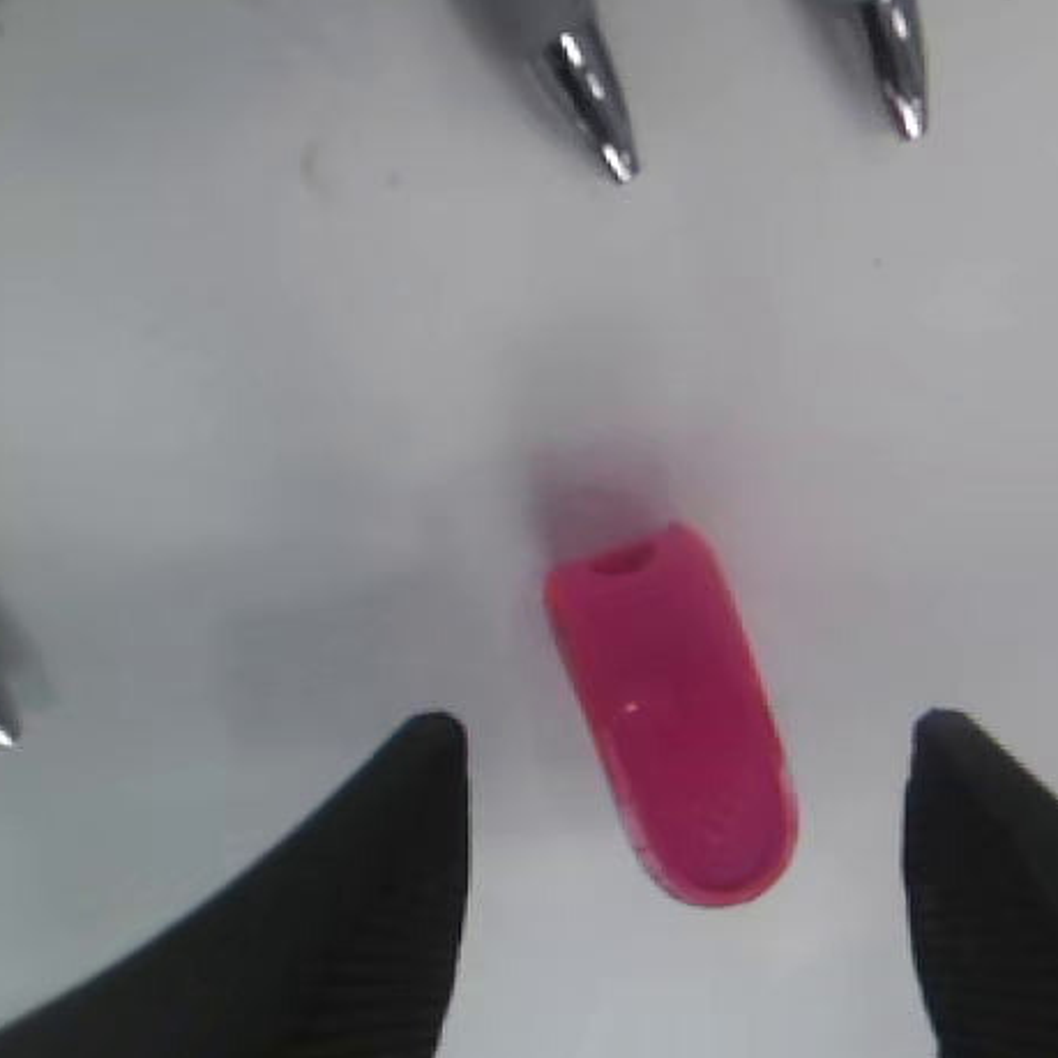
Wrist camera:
Input: Before I do anything, I need to know how wide the pink pencil sharpener located at (x=674, y=708) is. (Unit: cm) A rough figure will do. Just the number.
Output: 2
Input: Give me the range from the camera to the pink pencil sharpener located at (x=674, y=708). (Unit: cm) A rough figure will do. Just the number.
Output: 12
Input: What size is the pink pencil sharpener located at (x=674, y=708) along its longest edge? (Unit: cm) A rough figure will do. Just the number.
Output: 4
